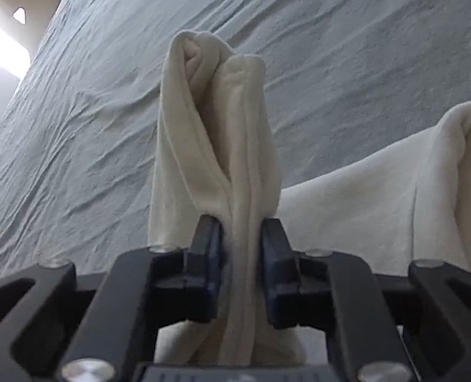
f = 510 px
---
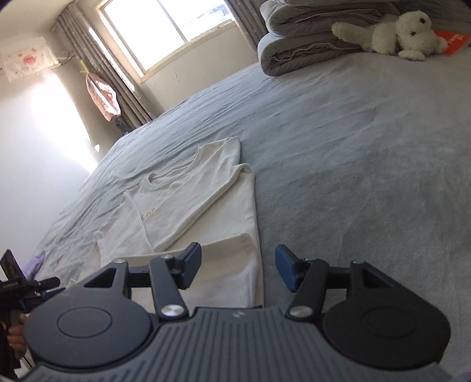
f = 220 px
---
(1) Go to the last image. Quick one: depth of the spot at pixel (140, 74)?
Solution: Roughly 2271 mm.
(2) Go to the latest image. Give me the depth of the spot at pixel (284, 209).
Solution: Roughly 214 mm.
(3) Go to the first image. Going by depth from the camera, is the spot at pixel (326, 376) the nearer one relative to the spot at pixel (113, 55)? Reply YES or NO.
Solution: YES.
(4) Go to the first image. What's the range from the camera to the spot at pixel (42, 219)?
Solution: Roughly 646 mm.
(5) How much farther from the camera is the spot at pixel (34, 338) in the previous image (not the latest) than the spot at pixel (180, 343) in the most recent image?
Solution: 30 mm.
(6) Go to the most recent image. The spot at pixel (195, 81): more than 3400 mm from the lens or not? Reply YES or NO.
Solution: NO.
